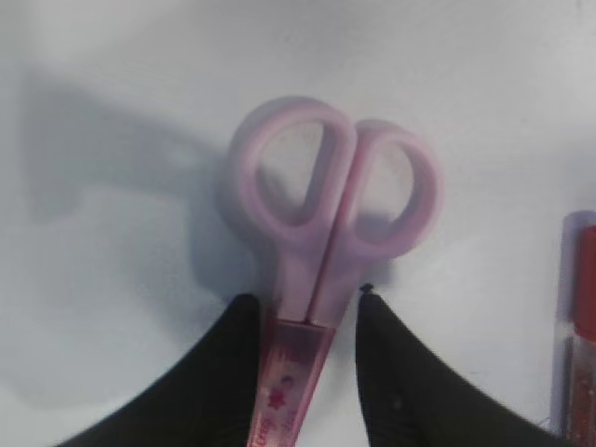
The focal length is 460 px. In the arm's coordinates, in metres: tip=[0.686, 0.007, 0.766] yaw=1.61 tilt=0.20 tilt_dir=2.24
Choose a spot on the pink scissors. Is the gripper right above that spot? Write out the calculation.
Pink scissors: at (325, 232)
Going straight down, the gripper lands at: (307, 329)
Error right in the picture ≈ 0.005 m
Error up in the picture ≈ 0.027 m
Picture right, in the arm's axes = (cos(yaw), sin(yaw)) = (cos(1.61), sin(1.61)) = (-0.039, 0.999)
Picture up, in the arm's axes = (-sin(yaw), cos(yaw)) = (-0.999, -0.039)
Move = error right * picture right + error up * picture up = 0.005 * (-0.039, 0.999) + 0.027 * (-0.999, -0.039) = (-0.027, 0.004) m
Target = tip + move = (0.686, 0.007) + (-0.027, 0.004) = (0.659, 0.011) m
Length of the move = sqrt((-0.027)^2 + 0.004^2) = 0.027 m
Lined up (within 0.02 m)? 0.027 >= 0.02, so no
